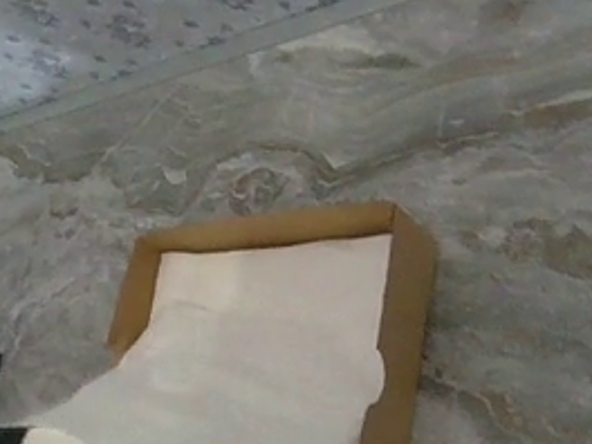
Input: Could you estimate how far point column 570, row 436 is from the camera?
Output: 18.4 inches.
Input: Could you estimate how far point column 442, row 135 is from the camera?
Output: 23.6 inches.
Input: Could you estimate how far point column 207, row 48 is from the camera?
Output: 31.2 inches.
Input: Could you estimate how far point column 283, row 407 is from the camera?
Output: 21.4 inches.
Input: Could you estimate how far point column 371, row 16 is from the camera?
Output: 26.9 inches.
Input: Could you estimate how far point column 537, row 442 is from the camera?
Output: 18.7 inches.
